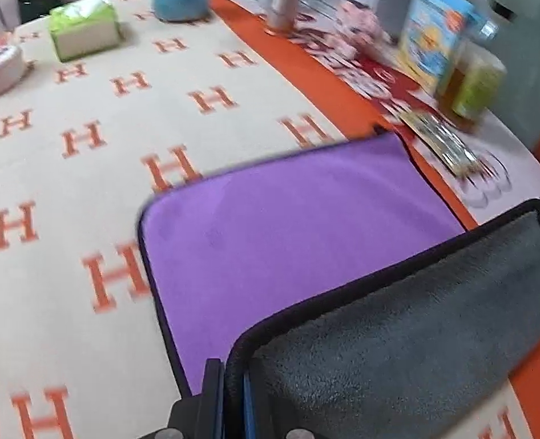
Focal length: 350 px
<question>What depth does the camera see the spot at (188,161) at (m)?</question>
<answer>0.312m</answer>
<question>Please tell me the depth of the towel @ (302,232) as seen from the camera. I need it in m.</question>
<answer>0.272m</answer>
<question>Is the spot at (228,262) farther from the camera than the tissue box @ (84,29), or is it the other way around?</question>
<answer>the tissue box @ (84,29)</answer>
